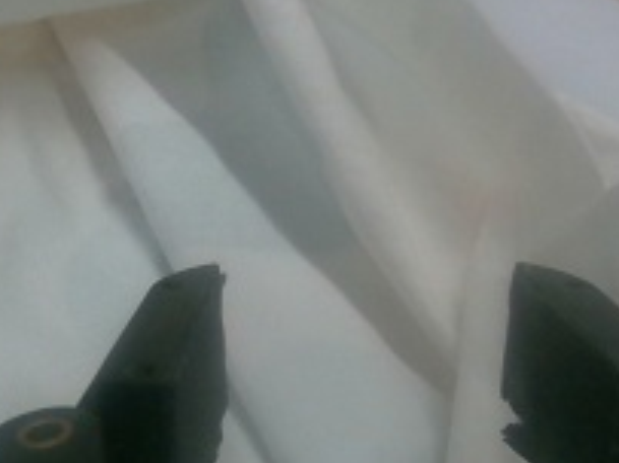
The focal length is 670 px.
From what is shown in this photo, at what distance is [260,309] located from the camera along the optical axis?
0.620 ft

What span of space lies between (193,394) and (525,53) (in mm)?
300

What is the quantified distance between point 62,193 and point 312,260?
0.09 m

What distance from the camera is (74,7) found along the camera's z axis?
220mm

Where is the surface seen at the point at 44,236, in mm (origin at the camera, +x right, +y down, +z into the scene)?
(-84, 2, 209)

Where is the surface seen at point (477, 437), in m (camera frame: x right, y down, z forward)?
(0.042, 0.052, 0.164)

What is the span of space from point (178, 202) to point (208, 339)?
122 mm

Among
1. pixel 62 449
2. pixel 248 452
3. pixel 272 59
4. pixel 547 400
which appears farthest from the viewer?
pixel 272 59

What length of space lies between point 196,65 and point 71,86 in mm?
47

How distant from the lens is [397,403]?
0.584 feet

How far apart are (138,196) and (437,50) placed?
0.334 feet

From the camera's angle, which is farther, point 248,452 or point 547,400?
point 248,452

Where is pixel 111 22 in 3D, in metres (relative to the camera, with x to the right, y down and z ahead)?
(-0.070, -0.073, 0.238)

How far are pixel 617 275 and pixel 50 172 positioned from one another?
174 millimetres

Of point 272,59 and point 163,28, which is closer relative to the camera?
point 272,59

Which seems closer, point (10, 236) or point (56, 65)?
point (10, 236)

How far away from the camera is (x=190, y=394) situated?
0.257 feet

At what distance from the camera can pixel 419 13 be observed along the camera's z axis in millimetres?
201

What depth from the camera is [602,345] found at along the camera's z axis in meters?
0.08

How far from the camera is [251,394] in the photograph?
0.17 meters

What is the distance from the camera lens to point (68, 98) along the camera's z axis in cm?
23.8

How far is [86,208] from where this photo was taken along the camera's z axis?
0.21 m

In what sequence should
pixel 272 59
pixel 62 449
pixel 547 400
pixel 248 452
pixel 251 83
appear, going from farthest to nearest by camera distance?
pixel 251 83 → pixel 272 59 → pixel 248 452 → pixel 547 400 → pixel 62 449
